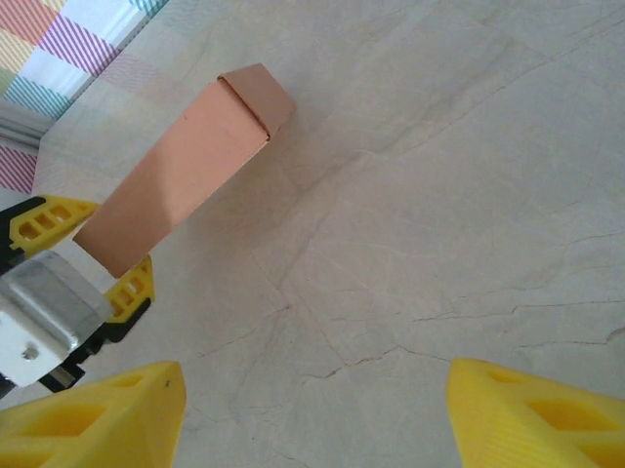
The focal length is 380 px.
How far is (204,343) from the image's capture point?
30.5 centimetres

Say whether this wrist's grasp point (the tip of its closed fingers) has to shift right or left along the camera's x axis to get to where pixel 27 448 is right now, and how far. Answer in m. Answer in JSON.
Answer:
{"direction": "left", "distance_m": 0.045}

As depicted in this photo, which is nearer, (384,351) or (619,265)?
(619,265)

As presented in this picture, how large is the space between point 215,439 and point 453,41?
306 millimetres

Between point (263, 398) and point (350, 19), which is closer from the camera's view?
point (263, 398)

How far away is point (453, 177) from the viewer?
0.672ft

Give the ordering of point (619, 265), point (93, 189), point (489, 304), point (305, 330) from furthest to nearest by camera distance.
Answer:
point (93, 189)
point (305, 330)
point (489, 304)
point (619, 265)

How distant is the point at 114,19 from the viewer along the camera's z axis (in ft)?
1.80

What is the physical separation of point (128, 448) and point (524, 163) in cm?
19.3

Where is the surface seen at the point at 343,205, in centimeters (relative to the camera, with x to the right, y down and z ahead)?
(2.3, -1.9, 24.8)

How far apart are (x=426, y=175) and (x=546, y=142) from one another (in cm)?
5.9

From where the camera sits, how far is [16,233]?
0.21 metres

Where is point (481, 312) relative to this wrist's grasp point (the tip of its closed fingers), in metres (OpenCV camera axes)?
(0.081, 0.002, 0.089)

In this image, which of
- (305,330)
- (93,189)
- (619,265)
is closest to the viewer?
(619,265)

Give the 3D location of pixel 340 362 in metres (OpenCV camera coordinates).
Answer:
(0.019, 0.074, 0.224)

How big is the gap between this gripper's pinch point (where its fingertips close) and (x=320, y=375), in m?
0.15

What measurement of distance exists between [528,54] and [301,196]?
0.510ft

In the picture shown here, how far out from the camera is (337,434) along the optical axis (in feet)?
0.71

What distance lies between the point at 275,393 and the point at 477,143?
0.19 metres

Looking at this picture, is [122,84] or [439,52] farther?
[122,84]

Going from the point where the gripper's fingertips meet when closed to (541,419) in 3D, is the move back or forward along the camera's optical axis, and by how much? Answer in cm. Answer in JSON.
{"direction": "back", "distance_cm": 2.9}

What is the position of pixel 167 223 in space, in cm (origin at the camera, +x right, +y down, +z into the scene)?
(-8.6, -0.7, 23.5)

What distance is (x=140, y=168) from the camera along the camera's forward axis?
0.22 meters

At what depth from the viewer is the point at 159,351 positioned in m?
0.34

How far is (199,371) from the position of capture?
0.993ft

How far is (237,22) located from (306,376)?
1.099ft

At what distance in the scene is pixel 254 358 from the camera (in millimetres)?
268
